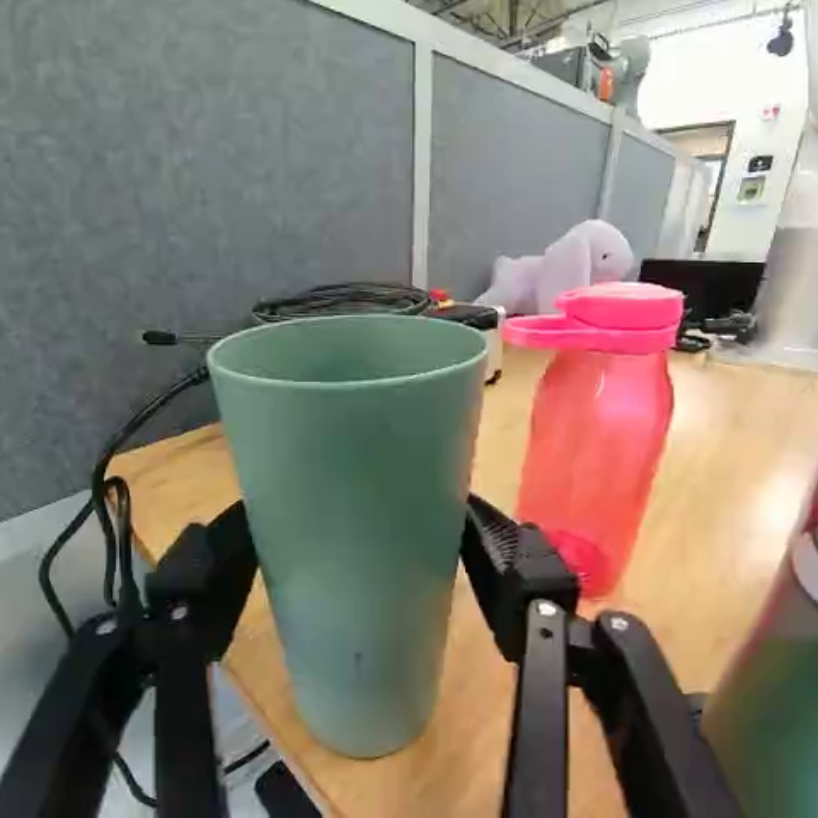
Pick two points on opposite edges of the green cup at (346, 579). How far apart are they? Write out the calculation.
True size: about 17.6 cm
Edge pixels: (346, 316), (346, 754)
Size in pixels = 754 - 316 = 438 px
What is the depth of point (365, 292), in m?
0.531
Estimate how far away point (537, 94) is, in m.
0.800
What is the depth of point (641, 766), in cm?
8.9
